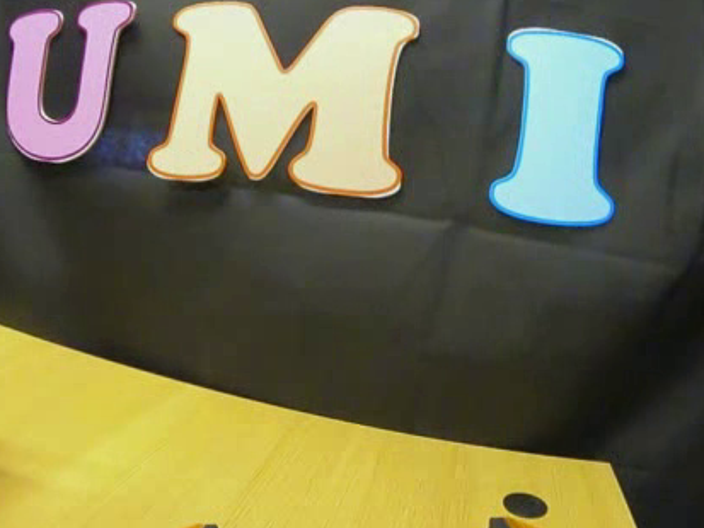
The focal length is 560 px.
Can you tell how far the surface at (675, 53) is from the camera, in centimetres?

It's roughly 63.7 centimetres from the lens.

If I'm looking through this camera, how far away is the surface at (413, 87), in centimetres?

It's about 70.2 centimetres away.

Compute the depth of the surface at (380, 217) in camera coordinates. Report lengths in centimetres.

Roughly 72.9 centimetres.

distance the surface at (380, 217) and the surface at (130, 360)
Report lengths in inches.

roughly 18.7 inches

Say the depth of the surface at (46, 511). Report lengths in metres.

That's 0.431 metres.

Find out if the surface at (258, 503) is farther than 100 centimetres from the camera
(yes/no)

No.

